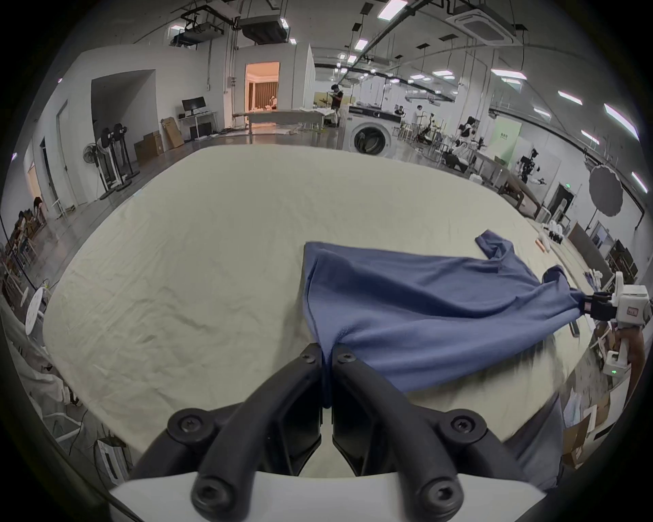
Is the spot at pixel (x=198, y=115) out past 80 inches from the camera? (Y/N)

Y.

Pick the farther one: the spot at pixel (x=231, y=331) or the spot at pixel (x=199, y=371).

The spot at pixel (x=231, y=331).

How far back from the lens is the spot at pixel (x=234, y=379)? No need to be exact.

7 inches.

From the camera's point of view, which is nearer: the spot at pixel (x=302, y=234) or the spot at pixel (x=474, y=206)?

The spot at pixel (x=302, y=234).

